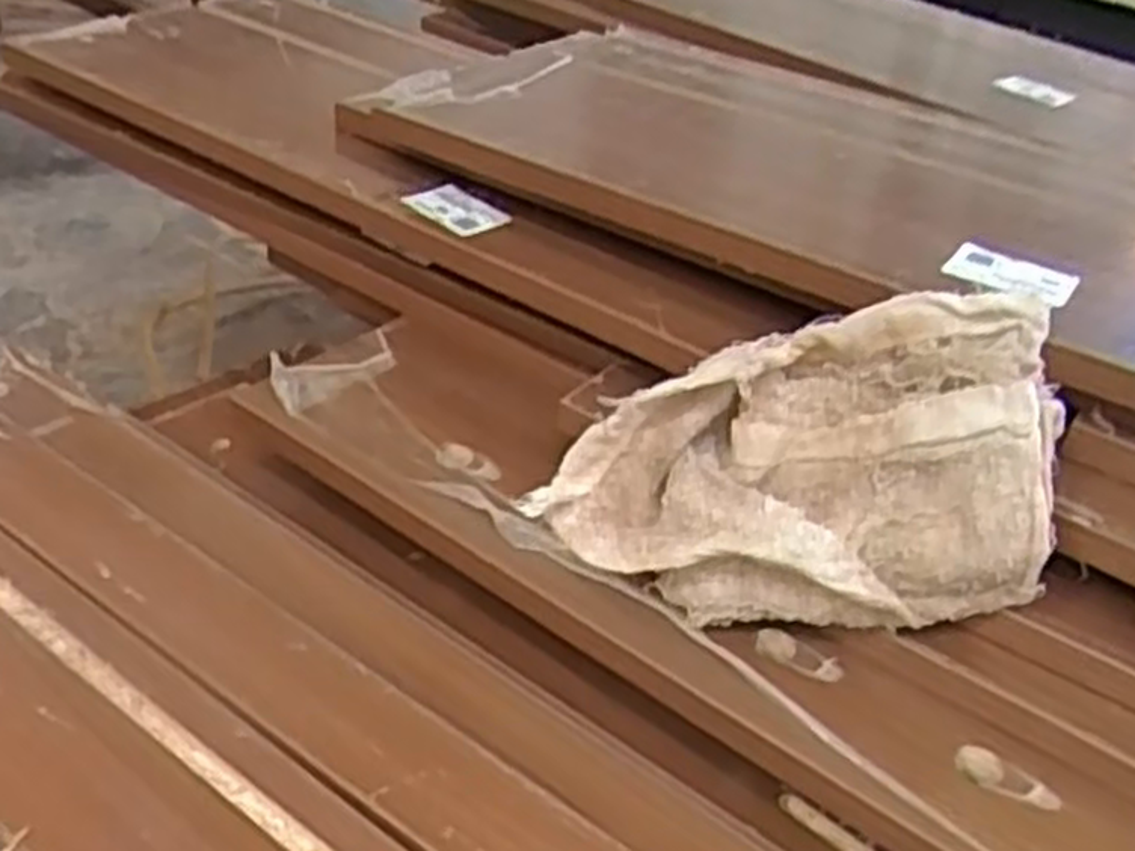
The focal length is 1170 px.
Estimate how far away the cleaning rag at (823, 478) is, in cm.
53.3
